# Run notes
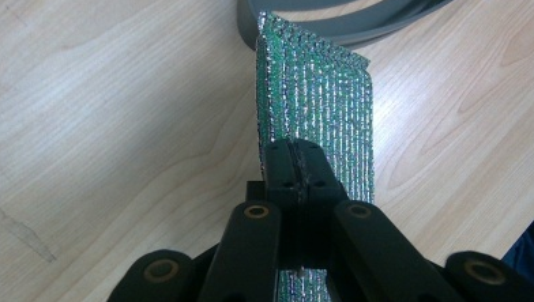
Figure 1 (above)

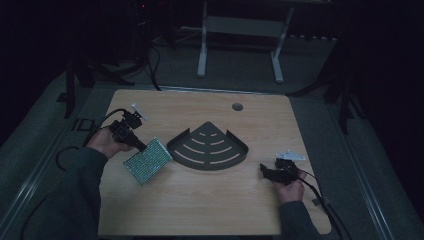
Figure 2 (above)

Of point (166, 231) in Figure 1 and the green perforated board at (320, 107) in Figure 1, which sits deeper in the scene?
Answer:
Point (166, 231) in Figure 1
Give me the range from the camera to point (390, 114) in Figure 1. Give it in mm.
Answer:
Roughly 232 millimetres
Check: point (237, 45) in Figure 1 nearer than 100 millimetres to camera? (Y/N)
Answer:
N
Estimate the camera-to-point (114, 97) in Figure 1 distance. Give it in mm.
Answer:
Roughly 191 millimetres
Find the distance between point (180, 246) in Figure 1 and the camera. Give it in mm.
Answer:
Roughly 202 millimetres
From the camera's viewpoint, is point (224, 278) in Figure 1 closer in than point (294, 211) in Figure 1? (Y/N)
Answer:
Y
